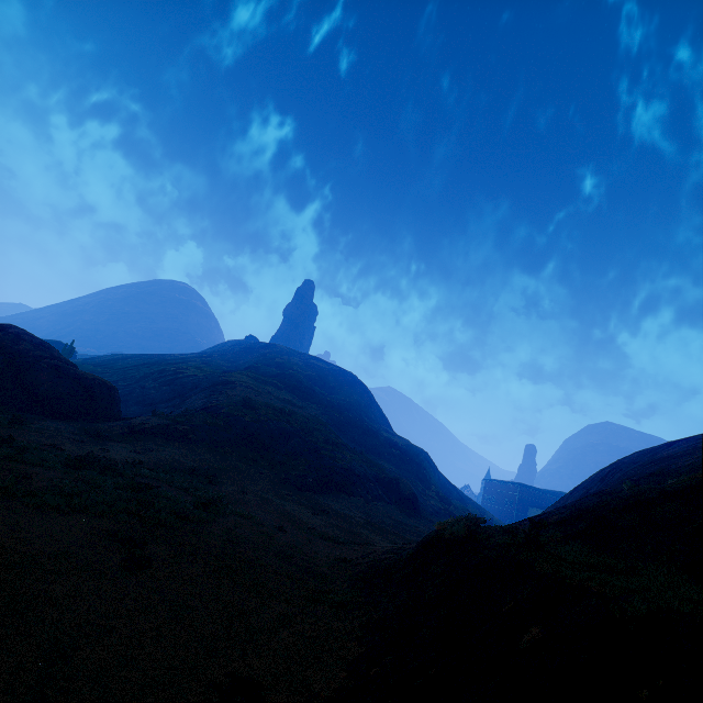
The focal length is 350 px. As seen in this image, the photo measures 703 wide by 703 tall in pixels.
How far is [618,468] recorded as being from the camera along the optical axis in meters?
25.9

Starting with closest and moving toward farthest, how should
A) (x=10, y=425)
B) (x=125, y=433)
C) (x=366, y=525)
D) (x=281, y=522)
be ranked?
(x=281, y=522) < (x=10, y=425) < (x=366, y=525) < (x=125, y=433)

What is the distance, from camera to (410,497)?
3669cm

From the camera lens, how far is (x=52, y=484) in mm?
9680

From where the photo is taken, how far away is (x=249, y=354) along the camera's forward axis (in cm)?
7775

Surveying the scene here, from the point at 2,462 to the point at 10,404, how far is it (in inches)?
605

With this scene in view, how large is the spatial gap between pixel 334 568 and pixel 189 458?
1520cm

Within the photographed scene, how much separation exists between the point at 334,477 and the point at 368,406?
4180 centimetres

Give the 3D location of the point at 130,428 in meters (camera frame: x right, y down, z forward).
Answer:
(-14.84, 5.19, 23.56)

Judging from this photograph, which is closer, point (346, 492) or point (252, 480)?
point (252, 480)

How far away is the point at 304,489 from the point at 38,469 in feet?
59.8

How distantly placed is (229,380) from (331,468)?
2111 cm

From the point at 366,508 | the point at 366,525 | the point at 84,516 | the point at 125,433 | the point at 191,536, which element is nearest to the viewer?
the point at 84,516

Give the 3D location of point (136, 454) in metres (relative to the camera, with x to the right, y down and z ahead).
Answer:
(-11.67, 5.58, 19.09)

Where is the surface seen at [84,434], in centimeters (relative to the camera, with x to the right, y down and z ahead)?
(-1540, 477, 2023)

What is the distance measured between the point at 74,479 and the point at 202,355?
65868mm

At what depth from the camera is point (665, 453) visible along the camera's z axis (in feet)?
71.7

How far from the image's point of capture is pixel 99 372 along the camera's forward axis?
55.6m

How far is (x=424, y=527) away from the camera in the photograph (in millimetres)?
31141

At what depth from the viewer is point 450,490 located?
66500 mm

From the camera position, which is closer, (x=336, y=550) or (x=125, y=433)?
(x=336, y=550)

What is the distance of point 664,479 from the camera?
11.8 meters

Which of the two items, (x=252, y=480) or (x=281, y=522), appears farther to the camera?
(x=252, y=480)
